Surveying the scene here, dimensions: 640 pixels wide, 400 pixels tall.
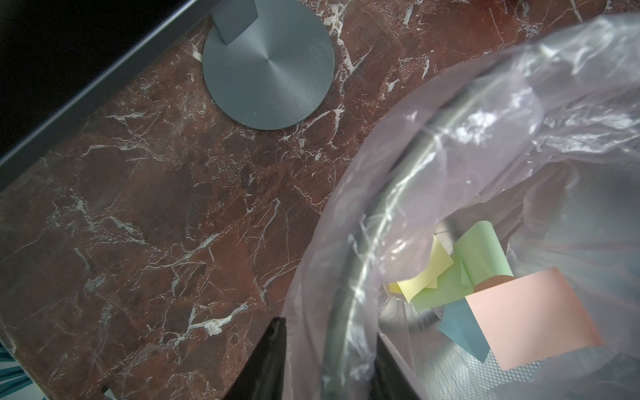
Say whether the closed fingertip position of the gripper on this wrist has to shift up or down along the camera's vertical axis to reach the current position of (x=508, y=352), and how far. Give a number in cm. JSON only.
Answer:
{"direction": "down", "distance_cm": 6.2}

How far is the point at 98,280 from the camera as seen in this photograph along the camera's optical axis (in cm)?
32.3

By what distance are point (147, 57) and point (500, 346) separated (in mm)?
340

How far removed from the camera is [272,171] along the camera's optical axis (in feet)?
1.111

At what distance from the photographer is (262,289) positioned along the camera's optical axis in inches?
12.83

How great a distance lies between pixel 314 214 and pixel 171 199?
0.215 meters

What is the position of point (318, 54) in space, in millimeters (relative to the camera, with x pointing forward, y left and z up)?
(340, 1, 206)

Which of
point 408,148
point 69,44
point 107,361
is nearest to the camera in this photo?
point 408,148

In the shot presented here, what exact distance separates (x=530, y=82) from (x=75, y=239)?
0.504 m

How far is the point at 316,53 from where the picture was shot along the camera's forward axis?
0.340 meters

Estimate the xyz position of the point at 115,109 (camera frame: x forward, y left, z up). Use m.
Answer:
(0.341, 0.312, 0.129)

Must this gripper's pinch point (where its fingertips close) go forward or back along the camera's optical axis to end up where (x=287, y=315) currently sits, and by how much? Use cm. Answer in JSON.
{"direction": "back", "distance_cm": 1.7}

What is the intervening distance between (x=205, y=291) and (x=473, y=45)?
0.546 metres

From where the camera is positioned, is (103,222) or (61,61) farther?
(103,222)

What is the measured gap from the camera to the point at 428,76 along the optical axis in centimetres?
35.4

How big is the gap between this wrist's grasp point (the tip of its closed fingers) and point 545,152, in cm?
15.1

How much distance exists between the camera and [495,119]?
0.067 m

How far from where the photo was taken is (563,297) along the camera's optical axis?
0.172 meters

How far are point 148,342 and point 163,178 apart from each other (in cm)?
22.1

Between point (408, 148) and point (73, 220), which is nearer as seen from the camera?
point (408, 148)

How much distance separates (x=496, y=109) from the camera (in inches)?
2.63

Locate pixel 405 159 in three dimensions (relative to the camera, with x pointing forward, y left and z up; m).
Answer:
(0.065, -0.025, 0.011)

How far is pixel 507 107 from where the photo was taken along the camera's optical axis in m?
0.067

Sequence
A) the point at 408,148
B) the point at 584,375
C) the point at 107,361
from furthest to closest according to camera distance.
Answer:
the point at 107,361 → the point at 584,375 → the point at 408,148

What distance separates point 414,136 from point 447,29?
1.371ft

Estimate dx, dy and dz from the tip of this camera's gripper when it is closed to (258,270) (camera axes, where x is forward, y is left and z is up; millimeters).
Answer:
(232, 89, -47)

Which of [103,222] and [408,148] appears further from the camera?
[103,222]
